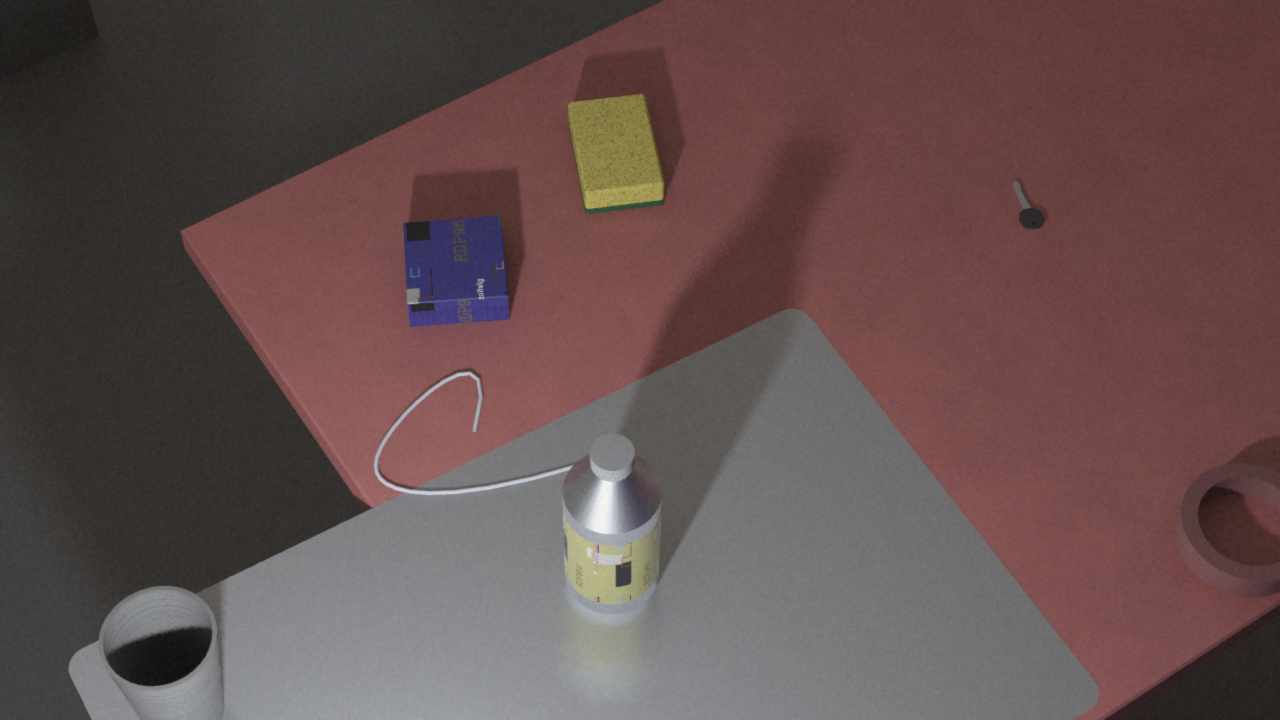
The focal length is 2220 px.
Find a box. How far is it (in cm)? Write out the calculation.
Pixel: (455, 271)
Endpoints: (406, 274), (505, 267)
Span in pixels = √((505 − 406)² + (274 − 267)²) = 99 px
True span ≈ 7.8 cm
Distance = focal length × true span ÷ span in pixels = 2220 × 7.8 ÷ 99 = 174.9 cm
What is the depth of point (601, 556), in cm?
153.8
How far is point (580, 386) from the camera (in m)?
1.719
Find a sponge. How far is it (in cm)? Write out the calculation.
Pixel: (615, 154)
Endpoints: (575, 161), (655, 146)
Span in pixels = √((655 − 575)² + (161 − 146)²) = 81 px
True span ≈ 6.8 cm
Distance = focal length × true span ÷ span in pixels = 2220 × 6.8 ÷ 81 = 186.4 cm
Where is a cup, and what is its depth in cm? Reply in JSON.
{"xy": [164, 654], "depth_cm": 153.8}
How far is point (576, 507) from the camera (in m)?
1.516
